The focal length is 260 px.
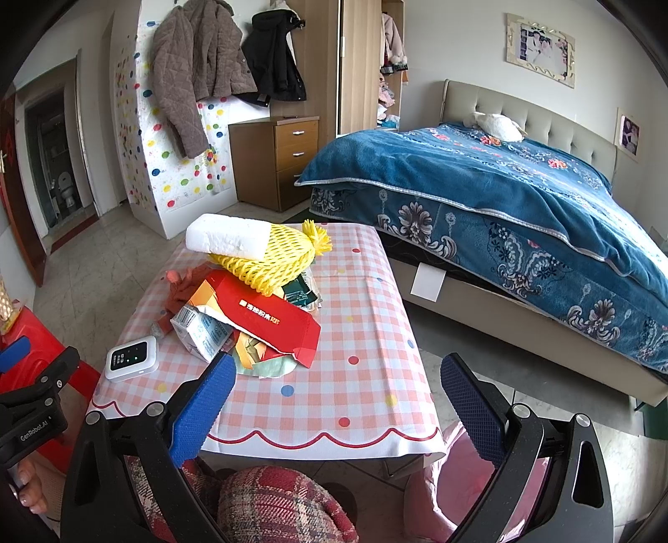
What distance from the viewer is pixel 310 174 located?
62.3 centimetres

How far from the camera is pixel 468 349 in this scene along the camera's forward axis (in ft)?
2.628

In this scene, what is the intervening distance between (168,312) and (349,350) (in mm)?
274

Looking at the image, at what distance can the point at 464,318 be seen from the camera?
0.706m

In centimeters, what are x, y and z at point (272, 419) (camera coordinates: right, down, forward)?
(-6.8, 14.2, 24.1)

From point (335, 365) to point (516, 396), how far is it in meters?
0.738

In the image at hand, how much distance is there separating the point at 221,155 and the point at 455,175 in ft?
4.939

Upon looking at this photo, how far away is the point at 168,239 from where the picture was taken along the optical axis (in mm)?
1346

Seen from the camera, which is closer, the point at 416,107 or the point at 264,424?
the point at 264,424

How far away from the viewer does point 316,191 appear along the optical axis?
744 millimetres

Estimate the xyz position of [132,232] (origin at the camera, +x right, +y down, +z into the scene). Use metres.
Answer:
(-1.537, -0.391, 1.457)

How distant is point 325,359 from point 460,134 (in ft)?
6.300

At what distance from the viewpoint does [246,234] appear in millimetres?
280

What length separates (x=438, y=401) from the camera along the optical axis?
664 mm

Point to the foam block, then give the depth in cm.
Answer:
(228, 238), 27.4 cm

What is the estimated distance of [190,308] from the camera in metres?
0.257

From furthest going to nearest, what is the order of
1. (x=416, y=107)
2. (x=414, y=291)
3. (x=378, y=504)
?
(x=416, y=107), (x=414, y=291), (x=378, y=504)

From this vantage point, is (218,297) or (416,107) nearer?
(218,297)
